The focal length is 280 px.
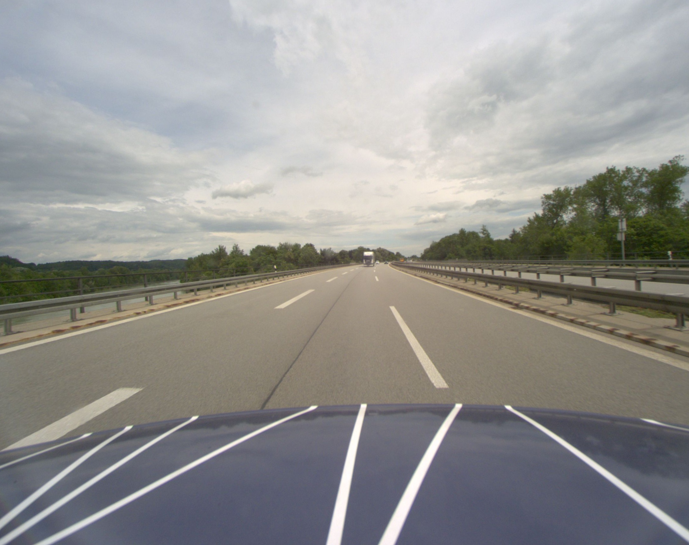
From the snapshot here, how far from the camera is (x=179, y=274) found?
13.6 metres

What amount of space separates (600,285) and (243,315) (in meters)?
13.1

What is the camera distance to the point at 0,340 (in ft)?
22.1

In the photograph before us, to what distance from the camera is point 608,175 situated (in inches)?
2500

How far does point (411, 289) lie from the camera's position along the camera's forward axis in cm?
1478

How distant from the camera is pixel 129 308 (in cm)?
1086

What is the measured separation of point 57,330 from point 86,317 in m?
1.91

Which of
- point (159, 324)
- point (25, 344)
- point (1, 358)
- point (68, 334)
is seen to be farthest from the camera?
point (159, 324)

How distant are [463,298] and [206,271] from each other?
1326cm

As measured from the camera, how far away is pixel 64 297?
341 inches

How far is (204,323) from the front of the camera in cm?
812

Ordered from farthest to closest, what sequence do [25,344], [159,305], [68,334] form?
[159,305] > [68,334] > [25,344]

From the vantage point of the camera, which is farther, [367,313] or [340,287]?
[340,287]

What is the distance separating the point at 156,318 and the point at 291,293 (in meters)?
6.40

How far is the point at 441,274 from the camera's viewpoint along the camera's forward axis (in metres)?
20.6

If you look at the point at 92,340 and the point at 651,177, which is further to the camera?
the point at 651,177

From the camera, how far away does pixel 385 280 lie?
21.5 meters

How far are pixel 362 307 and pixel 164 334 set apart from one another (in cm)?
568

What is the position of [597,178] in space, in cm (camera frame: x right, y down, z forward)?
(6516, -2417, 6711)

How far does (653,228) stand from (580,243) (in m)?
18.0

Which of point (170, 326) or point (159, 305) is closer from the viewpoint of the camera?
point (170, 326)

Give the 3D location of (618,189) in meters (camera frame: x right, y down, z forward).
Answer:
(63.28, -19.02, 59.93)

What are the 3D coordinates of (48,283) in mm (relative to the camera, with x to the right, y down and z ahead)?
(-8000, 299, 8248)
